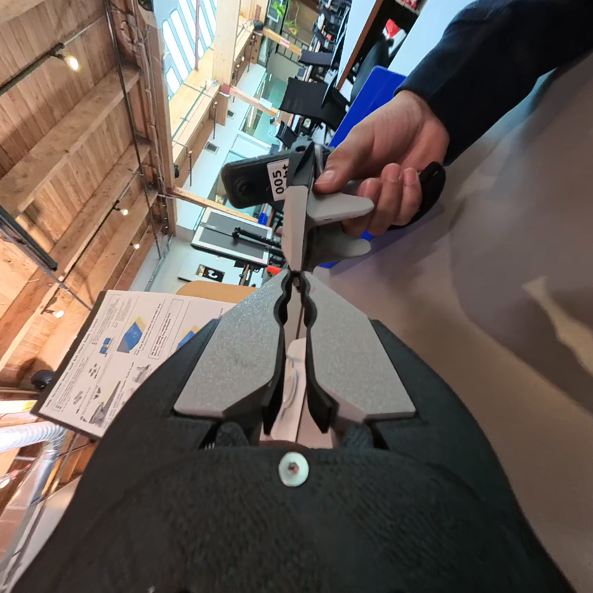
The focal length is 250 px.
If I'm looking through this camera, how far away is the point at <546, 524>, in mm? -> 137 millimetres.
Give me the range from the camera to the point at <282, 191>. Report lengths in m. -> The point at <282, 191> sits about 0.268 metres away.
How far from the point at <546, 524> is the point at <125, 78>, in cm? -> Just about 538.0 centimetres.
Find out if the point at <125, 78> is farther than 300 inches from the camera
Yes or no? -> no
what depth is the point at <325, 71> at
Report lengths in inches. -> 123.4 inches from the camera.
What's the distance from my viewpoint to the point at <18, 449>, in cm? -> Close to 358.6 centimetres.
